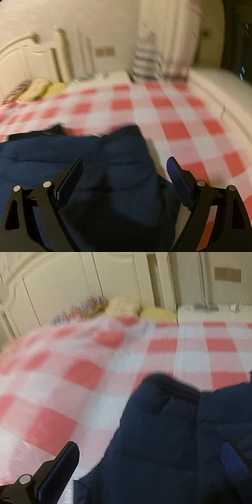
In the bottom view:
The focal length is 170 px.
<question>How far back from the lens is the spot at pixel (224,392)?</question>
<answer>14.8 cm</answer>
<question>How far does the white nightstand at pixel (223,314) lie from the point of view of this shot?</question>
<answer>75.9 cm</answer>
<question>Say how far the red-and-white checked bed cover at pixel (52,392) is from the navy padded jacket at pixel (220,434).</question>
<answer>21.5 cm</answer>
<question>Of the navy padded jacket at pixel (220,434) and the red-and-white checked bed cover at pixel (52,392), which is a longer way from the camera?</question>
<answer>the red-and-white checked bed cover</answer>
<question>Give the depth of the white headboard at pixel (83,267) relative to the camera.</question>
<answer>92.3 cm</answer>
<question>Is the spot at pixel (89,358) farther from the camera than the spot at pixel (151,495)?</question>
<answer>yes</answer>
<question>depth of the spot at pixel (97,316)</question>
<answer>82.5 cm</answer>
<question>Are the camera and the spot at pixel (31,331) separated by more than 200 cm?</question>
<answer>no</answer>
